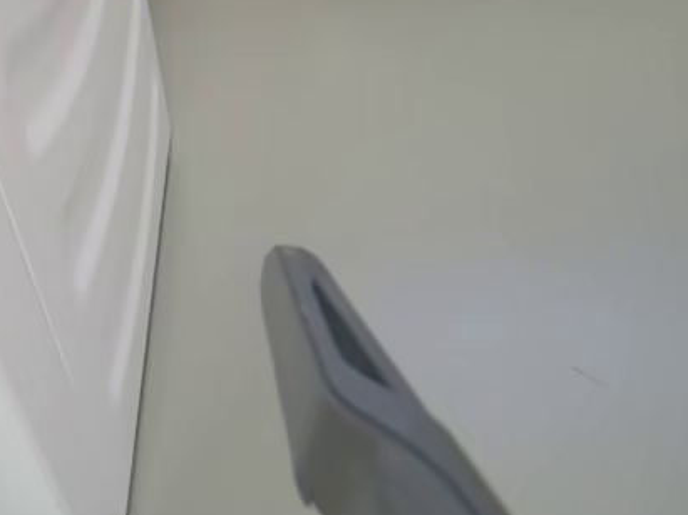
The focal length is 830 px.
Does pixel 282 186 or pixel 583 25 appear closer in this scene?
pixel 282 186

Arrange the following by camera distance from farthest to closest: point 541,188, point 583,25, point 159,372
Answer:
point 583,25 → point 541,188 → point 159,372

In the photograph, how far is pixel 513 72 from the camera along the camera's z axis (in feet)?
2.443

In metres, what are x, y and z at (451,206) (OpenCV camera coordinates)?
(0.075, -0.039, 0.648)

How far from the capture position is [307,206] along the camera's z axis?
2.131ft

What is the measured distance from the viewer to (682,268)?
0.605 metres

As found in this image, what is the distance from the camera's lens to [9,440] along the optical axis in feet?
1.026

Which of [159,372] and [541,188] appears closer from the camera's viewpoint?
[159,372]

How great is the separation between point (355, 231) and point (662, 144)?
231 millimetres

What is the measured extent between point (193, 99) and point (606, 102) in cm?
33.1

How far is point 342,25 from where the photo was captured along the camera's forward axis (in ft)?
2.654

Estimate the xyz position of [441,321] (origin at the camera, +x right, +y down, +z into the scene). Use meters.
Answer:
(0.059, 0.040, 0.580)

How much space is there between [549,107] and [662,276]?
17.4cm

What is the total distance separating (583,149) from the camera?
68.2 cm

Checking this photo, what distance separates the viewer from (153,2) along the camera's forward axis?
85.6cm

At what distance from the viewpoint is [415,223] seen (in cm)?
63.8

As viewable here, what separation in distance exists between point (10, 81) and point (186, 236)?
0.347 meters

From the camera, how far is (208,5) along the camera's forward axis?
85.0 cm

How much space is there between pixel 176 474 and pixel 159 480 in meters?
0.011

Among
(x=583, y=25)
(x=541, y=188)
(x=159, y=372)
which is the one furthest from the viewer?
(x=583, y=25)

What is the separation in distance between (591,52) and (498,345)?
0.316m

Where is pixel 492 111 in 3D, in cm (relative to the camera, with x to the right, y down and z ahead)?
(11.7, -12.0, 71.4)

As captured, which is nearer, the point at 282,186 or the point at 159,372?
the point at 159,372
